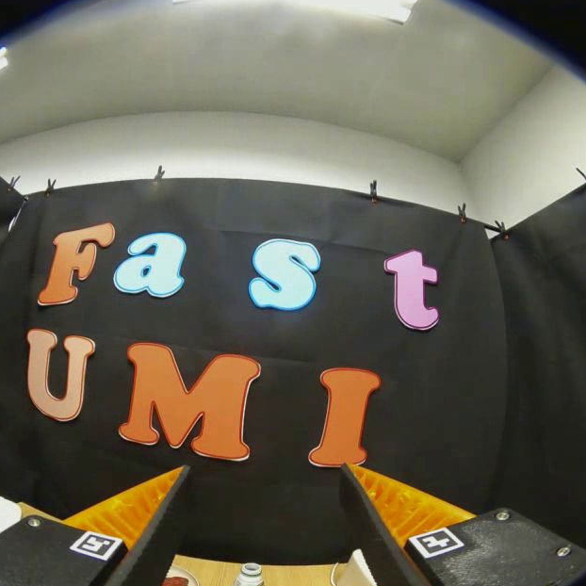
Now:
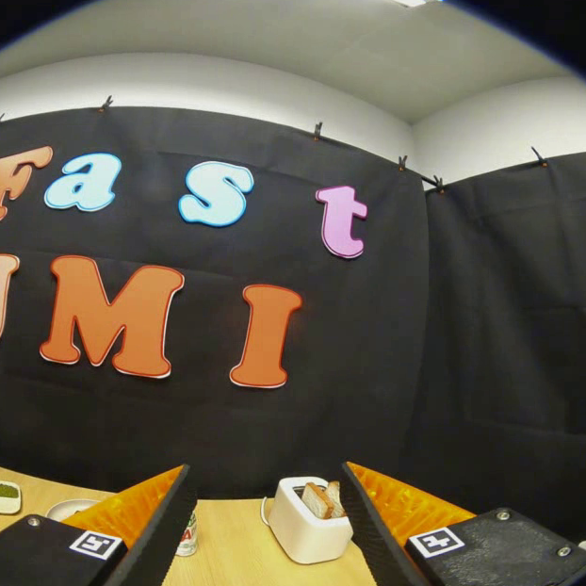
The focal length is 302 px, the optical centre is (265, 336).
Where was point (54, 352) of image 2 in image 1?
[133, 433]
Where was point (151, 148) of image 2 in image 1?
[212, 226]
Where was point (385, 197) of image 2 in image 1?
[452, 255]
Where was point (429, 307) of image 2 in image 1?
[507, 368]
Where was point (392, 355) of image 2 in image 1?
[473, 424]
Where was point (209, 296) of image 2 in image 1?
[286, 382]
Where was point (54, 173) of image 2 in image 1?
[120, 254]
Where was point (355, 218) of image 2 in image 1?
[426, 284]
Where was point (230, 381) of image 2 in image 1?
[309, 462]
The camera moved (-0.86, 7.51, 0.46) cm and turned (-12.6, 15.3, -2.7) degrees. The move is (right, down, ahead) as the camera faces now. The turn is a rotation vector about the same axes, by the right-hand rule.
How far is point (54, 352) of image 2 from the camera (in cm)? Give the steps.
In image 1: (133, 433)
Lens distortion: too large to triangulate
Depth by eye ≈ 63.9 cm
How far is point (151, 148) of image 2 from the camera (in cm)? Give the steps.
In image 1: (212, 226)
Lens distortion: too large to triangulate
Depth by eye ≈ 68.7 cm
